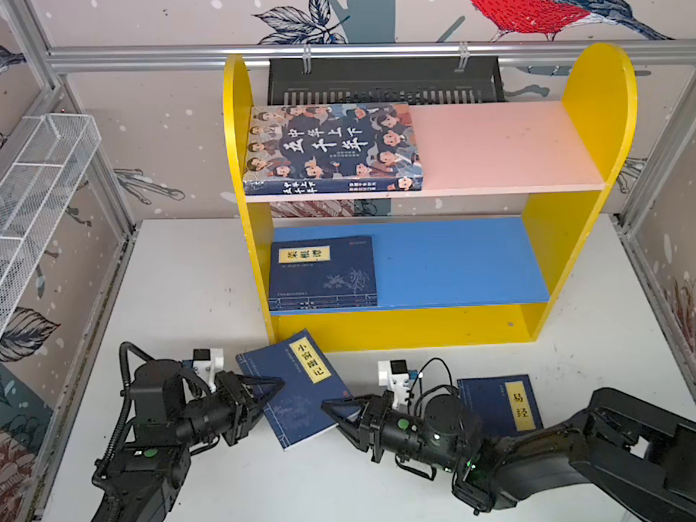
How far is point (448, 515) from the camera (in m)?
0.826
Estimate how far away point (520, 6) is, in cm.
91.0
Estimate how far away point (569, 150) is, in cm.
76.9
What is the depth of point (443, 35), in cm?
95.6
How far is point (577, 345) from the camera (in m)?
1.026
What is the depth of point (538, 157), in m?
0.754
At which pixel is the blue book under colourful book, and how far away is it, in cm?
(314, 274), 92.8 cm
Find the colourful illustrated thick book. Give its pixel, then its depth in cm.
(295, 148), 72.3 cm
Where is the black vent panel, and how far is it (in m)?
(328, 81), 0.955 m
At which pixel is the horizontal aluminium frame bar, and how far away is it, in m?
(644, 50), 0.937 m
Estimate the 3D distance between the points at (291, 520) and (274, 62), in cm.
76.0
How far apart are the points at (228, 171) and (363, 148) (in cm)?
18.6
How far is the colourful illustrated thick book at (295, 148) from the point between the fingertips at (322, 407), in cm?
37.6
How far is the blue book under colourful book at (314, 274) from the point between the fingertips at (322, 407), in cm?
24.6
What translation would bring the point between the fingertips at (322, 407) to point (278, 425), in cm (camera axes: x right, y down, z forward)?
-6.2, 1.8, -2.8
